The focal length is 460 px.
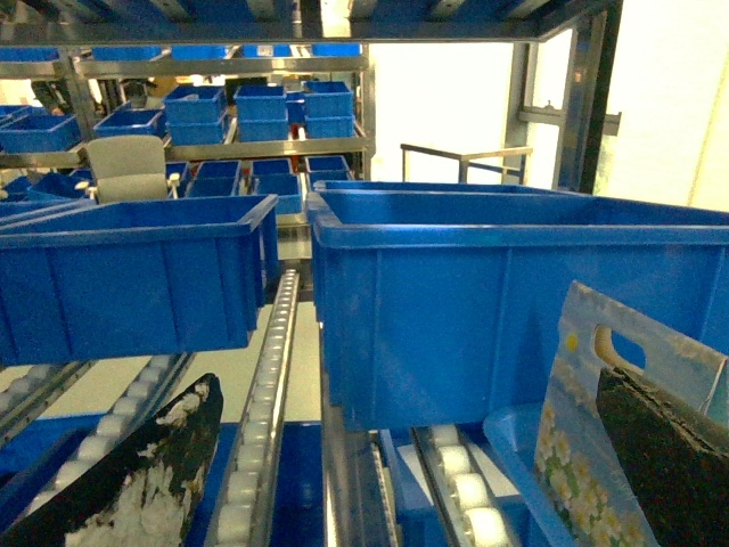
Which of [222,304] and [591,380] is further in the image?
[222,304]

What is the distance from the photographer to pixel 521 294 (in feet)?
1.178

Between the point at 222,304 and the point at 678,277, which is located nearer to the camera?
the point at 678,277

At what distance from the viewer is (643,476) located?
89mm

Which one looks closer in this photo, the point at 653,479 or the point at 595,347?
the point at 653,479

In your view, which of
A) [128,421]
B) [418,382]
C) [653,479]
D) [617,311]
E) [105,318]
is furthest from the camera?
[105,318]

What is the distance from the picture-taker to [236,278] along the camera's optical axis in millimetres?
585

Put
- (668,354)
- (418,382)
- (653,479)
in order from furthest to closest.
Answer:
(418,382) → (668,354) → (653,479)

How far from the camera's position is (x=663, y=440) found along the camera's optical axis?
0.266 feet

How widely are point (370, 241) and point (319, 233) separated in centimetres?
3.9

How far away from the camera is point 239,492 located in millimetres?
355

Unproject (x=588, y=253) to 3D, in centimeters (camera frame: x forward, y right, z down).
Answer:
(35.8, 16.8, -2.3)

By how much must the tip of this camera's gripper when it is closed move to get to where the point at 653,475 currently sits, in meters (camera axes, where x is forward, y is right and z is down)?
(-0.015, 0.044, 0.014)

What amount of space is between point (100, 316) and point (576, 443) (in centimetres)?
55.3

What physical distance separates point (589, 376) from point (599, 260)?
128 millimetres

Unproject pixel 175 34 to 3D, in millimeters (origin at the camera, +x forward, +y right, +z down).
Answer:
(823, -356, -449)

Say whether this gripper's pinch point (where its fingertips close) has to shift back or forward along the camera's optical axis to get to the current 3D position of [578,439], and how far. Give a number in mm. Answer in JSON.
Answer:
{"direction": "forward", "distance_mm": 177}

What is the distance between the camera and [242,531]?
0.320 meters

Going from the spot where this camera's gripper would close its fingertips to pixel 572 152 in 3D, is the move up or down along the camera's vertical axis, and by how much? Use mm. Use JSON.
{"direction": "up", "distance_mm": 269}

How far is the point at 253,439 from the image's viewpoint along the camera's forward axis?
42.5cm

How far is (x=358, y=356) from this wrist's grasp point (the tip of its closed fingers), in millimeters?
257

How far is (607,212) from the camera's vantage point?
0.706 meters

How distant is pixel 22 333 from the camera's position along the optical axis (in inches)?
22.22

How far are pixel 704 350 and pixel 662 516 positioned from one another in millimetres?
145

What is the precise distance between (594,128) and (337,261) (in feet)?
2.262

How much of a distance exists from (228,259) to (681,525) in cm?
55.3

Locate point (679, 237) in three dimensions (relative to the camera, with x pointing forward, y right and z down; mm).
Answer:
(364, 244, -36)
